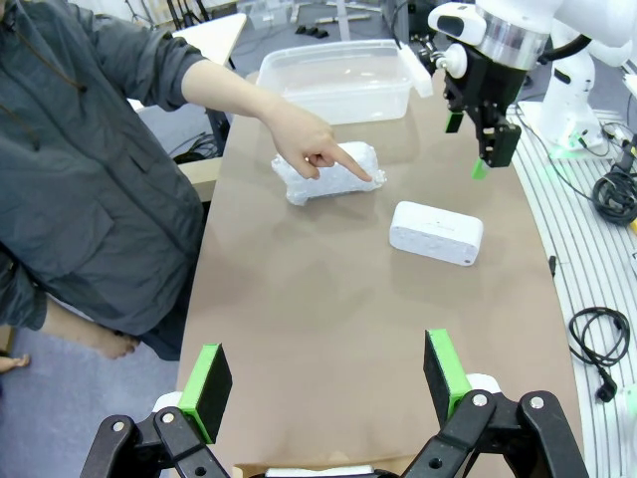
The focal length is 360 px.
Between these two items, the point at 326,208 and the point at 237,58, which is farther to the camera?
the point at 237,58

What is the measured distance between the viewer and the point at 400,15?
210.8 centimetres

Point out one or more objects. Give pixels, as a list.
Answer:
- wrapped clock (329, 174)

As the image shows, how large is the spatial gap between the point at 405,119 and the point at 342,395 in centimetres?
56.4

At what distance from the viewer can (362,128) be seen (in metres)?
0.73

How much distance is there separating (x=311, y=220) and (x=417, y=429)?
1.240 ft

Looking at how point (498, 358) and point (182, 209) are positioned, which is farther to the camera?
point (182, 209)

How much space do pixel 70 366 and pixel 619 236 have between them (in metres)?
2.27

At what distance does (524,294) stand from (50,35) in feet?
2.66

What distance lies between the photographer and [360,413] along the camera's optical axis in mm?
447

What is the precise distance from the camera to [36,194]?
0.38 meters

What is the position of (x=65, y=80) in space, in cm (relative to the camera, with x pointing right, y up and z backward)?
(-37.0, 23.7, -38.9)

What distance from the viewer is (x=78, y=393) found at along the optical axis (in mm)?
1396

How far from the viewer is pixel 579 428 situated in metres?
0.37

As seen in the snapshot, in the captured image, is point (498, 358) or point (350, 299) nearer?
point (498, 358)

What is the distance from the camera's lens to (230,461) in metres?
0.43

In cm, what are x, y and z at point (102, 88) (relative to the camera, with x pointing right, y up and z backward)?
(-34.4, 24.5, -45.6)

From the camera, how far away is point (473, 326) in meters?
0.49
